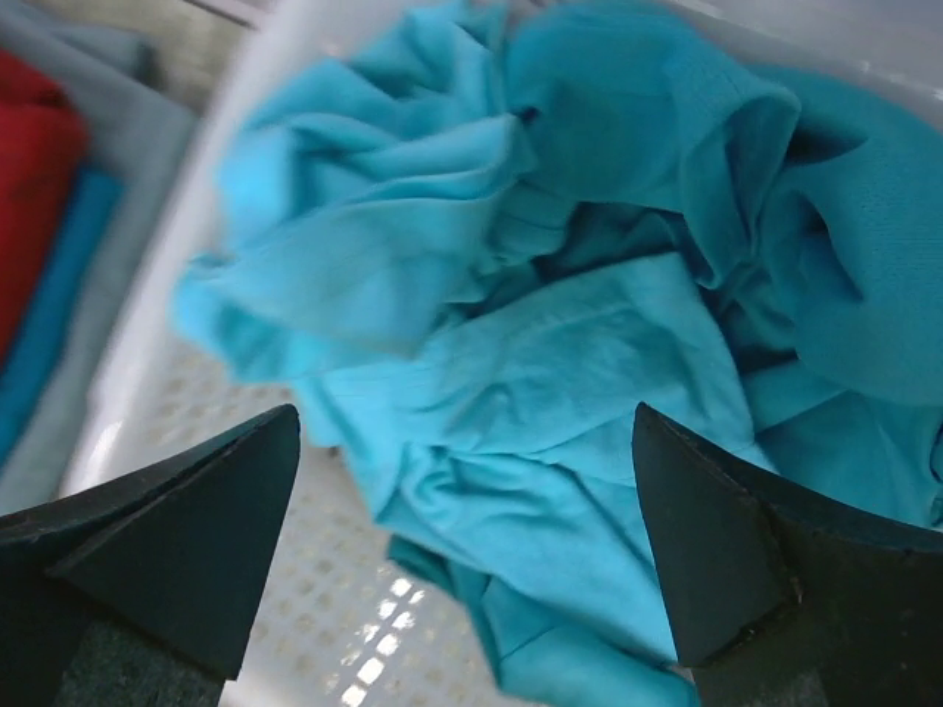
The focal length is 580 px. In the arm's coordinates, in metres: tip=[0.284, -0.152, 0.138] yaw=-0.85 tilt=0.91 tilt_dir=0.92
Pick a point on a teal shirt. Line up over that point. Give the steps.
Teal shirt: at (575, 368)
Going straight down, the gripper lands at: (519, 401)
Error right in the image ≈ 0.020 m
Error up in the image ≈ 0.013 m
Image right, in the arm's axes = (cos(yaw), sin(yaw)) = (cos(-0.85), sin(-0.85)) = (0.660, -0.751)
Image up, in the arm's axes = (-sin(yaw), cos(yaw)) = (0.751, 0.660)
Move = error right × image right + error up × image up = 0.020 × (0.660, -0.751) + 0.013 × (0.751, 0.660) = (0.023, -0.006) m
New position = tip + move = (0.284, -0.152) + (0.023, -0.006) = (0.307, -0.158) m
Distance to move = √(0.023² + (-0.006)²) = 0.024 m
Lined up before moving (within 0.02 m)? 0.024 ≥ 0.02, so no
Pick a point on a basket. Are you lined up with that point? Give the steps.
Basket: at (140, 376)
Going straight down, the gripper lands at: (519, 401)
Error right in the image ≈ -0.124 m
Error up in the image ≈ 0.010 m
Image right, in the arm's axes = (cos(yaw), sin(yaw)) = (cos(-0.85), sin(-0.85)) = (0.660, -0.751)
Image up, in the arm's axes = (-sin(yaw), cos(yaw)) = (0.751, 0.660)
Move = error right × image right + error up × image up = -0.124 × (0.660, -0.751) + 0.010 × (0.751, 0.660) = (-0.074, 0.100) m
New position = tip + move = (0.284, -0.152) + (-0.074, 0.100) = (0.210, -0.052) m
Distance to move = √((-0.074)² + 0.100²) = 0.124 m
Lined up (within 0.02 m)? 0.124 ≥ 0.02, so no
